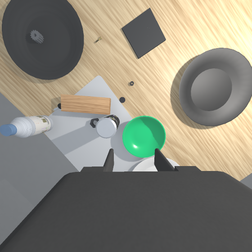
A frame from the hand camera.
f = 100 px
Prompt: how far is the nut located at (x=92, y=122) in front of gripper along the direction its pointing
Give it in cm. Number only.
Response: 25.7

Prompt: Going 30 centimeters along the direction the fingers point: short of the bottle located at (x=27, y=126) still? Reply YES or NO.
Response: NO

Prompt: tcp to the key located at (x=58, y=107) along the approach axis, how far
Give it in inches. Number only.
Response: 10.4

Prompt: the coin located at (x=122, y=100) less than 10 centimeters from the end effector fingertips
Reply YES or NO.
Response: NO

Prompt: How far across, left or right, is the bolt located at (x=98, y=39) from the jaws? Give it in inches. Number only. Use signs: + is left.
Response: +3.9

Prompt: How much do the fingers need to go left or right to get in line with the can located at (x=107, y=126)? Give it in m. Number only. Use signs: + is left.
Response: +0.054

